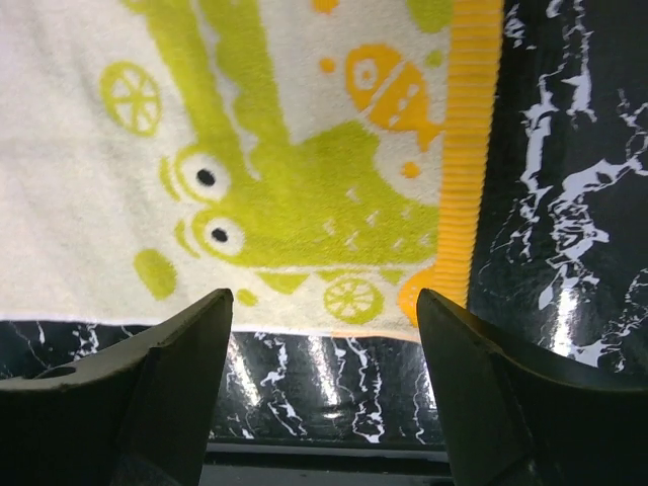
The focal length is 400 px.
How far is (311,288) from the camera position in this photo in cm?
23.0

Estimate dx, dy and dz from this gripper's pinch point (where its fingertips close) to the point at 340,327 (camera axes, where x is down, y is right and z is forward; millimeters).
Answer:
(30, 10, 95)

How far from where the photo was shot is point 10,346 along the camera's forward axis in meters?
0.310

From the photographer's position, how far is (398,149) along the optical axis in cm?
17.8

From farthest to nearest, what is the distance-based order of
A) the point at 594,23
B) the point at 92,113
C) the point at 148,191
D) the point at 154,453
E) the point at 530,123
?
the point at 148,191, the point at 92,113, the point at 530,123, the point at 594,23, the point at 154,453

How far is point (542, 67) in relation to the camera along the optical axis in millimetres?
153

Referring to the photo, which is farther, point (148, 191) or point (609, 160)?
point (148, 191)

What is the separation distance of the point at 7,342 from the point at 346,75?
13.02 inches

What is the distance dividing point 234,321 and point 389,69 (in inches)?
6.94

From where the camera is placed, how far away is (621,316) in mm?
211

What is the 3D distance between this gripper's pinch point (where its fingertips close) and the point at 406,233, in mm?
71

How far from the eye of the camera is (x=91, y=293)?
10.29 inches

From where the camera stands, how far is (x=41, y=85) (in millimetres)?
184

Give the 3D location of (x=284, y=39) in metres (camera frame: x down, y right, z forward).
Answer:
(-0.084, -0.018, 0.159)

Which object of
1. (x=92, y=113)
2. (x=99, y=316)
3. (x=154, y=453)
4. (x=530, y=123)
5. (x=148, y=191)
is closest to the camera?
(x=154, y=453)

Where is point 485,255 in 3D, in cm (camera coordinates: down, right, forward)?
(0.4, 8.1, 20.3)

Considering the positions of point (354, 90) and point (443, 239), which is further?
point (443, 239)

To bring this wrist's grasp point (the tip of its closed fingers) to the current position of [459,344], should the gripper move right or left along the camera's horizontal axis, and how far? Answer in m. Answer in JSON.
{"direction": "right", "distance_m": 0.036}

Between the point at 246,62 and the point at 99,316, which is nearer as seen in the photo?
the point at 246,62

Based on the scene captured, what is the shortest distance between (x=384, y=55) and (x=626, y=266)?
15.7 cm

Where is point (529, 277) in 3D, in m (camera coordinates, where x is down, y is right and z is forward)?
(0.016, 0.105, 0.206)

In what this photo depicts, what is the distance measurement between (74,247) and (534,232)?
0.857ft

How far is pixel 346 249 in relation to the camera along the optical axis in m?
0.210

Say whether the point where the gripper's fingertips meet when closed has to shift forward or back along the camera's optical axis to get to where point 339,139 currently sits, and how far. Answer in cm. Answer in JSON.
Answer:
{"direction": "forward", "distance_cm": 3.0}

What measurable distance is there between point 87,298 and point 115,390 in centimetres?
23.2

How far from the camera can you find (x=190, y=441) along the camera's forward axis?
107mm

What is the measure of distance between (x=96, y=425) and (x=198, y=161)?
15.2cm
